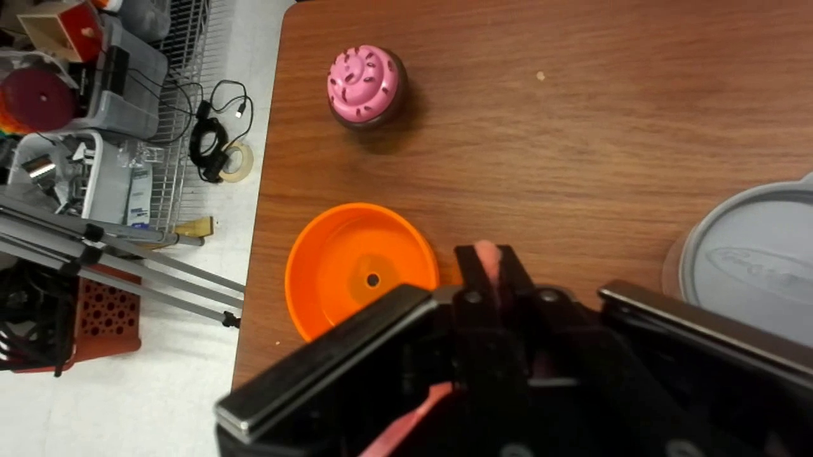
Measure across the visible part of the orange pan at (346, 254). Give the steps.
Physical span ≈ 8.5 cm
Edge pixels: (284, 289), (420, 232)
Span in pixels = √((420 - 284)² + (289 - 232)²) = 147 px
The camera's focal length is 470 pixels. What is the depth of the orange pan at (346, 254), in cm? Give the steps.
Depth = focal length · physical span / span in pixels = 470 · 8.5 / 147 = 27.2 cm
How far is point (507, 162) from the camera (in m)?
0.264
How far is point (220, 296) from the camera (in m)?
1.076
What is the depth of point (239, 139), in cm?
131.2
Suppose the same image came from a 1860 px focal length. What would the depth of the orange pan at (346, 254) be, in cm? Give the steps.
Depth = focal length · physical span / span in pixels = 1860 · 8.5 / 147 = 107.6 cm
